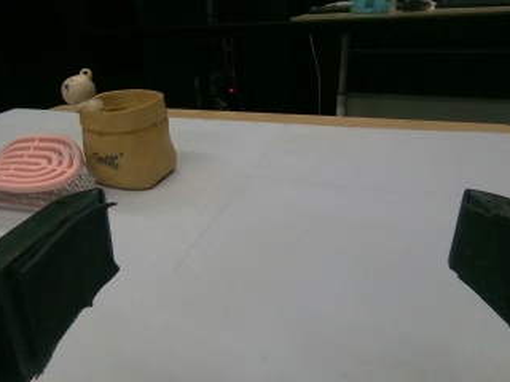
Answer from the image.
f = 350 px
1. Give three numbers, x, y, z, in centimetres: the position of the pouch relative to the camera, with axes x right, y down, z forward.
(-10.6, -3.8, 29.8)
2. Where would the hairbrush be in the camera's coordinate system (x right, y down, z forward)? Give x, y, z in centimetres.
(-20.5, -2.5, 31.1)
